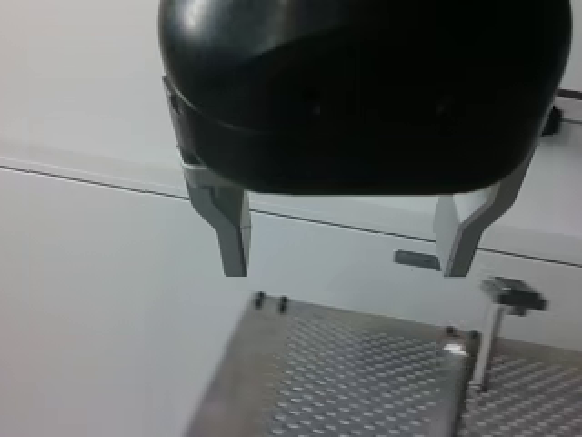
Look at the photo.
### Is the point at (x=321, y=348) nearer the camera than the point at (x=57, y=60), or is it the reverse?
The point at (x=321, y=348)

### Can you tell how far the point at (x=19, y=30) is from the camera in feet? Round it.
4 ft

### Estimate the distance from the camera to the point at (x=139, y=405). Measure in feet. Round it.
4 ft

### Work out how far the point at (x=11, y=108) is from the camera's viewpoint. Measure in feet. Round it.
5 ft

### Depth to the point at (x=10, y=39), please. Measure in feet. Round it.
4 ft

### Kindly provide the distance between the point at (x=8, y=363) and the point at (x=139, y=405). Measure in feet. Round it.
1 ft

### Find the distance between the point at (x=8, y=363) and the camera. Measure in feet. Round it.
4 ft

